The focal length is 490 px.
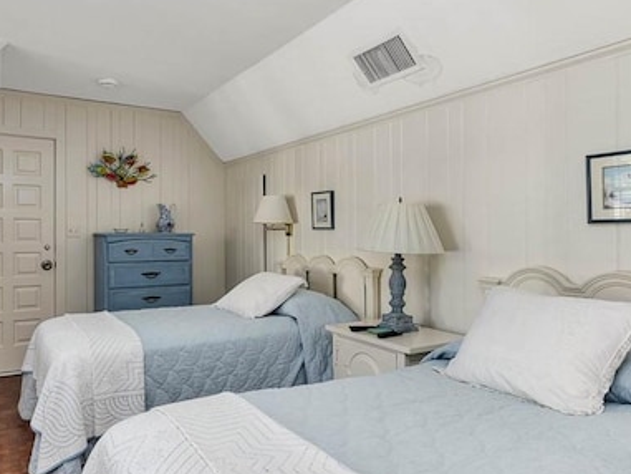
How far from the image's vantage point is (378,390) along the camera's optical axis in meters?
1.72

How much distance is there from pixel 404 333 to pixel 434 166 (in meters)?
0.98

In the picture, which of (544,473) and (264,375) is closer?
(544,473)

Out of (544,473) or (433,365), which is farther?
(433,365)

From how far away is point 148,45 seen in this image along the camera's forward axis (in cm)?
315

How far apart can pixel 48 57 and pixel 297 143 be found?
1957 mm

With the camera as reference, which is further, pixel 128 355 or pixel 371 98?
pixel 371 98

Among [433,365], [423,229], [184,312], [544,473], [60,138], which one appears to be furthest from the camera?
[60,138]

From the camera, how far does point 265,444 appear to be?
1.18 meters

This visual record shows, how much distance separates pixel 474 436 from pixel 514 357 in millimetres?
476

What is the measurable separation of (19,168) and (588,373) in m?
4.31

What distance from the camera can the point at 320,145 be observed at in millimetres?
3887

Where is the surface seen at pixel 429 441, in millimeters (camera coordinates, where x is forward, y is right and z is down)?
(1317, 287, 532)

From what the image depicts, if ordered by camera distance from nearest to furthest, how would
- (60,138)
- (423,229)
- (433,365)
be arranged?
(433,365), (423,229), (60,138)

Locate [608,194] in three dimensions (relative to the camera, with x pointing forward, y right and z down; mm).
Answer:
(2276, 1174, -164)

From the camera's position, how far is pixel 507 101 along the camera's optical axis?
265 centimetres

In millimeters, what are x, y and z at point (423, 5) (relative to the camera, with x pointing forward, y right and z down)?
(2554, 489, -1097)

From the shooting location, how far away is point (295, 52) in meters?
3.29

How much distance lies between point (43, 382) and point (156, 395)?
57 centimetres

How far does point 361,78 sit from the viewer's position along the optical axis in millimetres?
3132

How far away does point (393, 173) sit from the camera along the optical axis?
3280 mm

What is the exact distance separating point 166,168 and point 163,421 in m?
3.90

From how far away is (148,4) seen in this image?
8.49 feet
